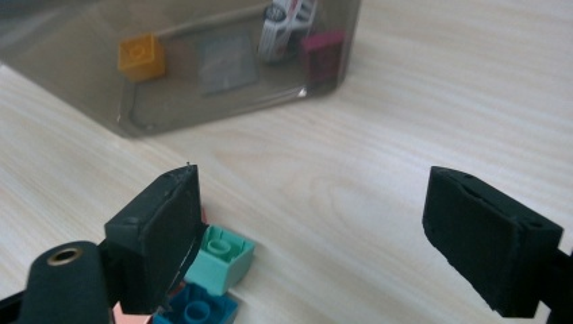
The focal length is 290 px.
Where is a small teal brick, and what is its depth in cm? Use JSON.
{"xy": [222, 263], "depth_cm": 15.0}
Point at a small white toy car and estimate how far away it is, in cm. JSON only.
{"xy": [289, 15], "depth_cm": 22.0}
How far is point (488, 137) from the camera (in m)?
0.200
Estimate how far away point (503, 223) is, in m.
0.066
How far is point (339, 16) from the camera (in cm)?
16.8
